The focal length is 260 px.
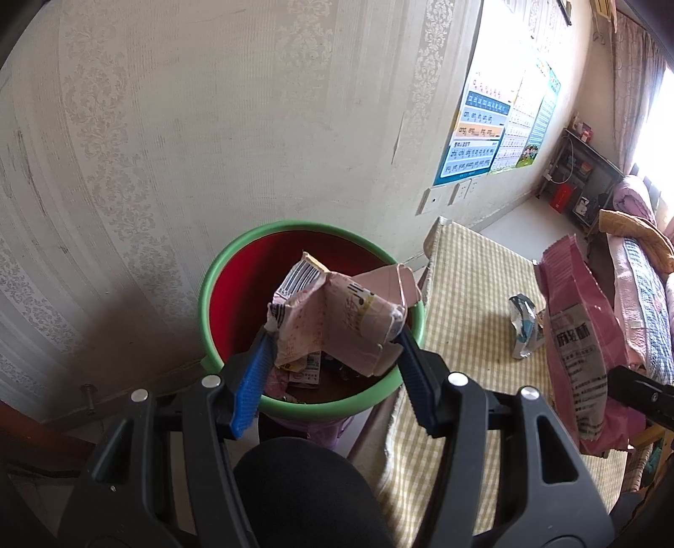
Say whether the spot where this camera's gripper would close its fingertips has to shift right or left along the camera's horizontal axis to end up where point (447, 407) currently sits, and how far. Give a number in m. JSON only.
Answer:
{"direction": "right", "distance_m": 0.035}

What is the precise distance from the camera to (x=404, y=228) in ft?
2.333

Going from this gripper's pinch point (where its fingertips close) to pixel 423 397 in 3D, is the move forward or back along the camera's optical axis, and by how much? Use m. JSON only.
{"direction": "back", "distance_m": 0.057}

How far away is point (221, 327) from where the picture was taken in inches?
11.18

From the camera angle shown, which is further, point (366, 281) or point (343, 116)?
point (343, 116)

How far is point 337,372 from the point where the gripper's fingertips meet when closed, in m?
0.328

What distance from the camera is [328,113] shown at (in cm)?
33.7

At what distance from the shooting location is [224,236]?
383mm

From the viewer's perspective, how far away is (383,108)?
0.383 meters

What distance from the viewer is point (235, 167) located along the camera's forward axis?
0.316 meters

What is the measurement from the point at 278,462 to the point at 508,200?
1646 millimetres

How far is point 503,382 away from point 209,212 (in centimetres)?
45.2

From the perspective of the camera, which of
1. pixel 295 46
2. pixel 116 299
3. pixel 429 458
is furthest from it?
pixel 116 299

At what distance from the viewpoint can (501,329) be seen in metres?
0.295

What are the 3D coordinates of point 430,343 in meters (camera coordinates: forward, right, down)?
(0.274, 0.109, 0.090)

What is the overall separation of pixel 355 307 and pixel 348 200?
1.357 feet

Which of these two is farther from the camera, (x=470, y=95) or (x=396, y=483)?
(x=470, y=95)

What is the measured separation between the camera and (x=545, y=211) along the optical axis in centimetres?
160.5

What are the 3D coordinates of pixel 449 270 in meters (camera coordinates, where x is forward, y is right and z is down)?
(0.356, 0.167, 0.008)

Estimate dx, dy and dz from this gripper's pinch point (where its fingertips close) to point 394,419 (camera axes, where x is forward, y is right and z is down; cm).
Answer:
(8.2, 5.7, 11.3)

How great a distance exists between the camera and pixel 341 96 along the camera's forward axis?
325 mm

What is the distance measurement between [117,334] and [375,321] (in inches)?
19.80

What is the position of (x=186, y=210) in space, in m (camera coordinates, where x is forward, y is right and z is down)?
(0.311, -0.205, -0.076)

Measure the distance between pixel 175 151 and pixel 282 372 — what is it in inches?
14.54

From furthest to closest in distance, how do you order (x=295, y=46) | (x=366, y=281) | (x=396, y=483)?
(x=295, y=46)
(x=396, y=483)
(x=366, y=281)

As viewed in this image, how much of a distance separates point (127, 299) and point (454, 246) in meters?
0.554

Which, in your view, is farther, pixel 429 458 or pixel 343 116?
pixel 343 116
